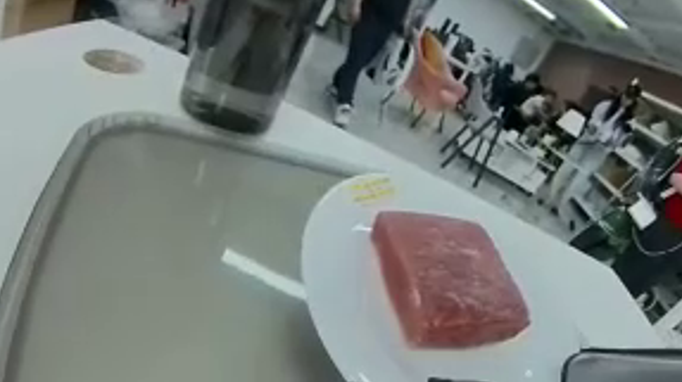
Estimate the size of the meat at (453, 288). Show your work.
True size ≈ 6.0 cm
Edge pixels: (428, 214), (473, 346)
Size in the image = sqrt((473 - 428)^2 + (346 - 214)^2) = 139 px
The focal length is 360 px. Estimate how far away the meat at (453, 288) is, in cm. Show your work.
Depth = focal length * true size / size in the image = 360 * 6.0 / 139 = 15.5 cm
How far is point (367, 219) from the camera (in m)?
0.156
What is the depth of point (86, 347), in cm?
10.3
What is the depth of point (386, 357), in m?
0.125
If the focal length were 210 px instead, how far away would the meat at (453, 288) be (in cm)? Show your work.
Depth = focal length * true size / size in the image = 210 * 6.0 / 139 = 9.1 cm
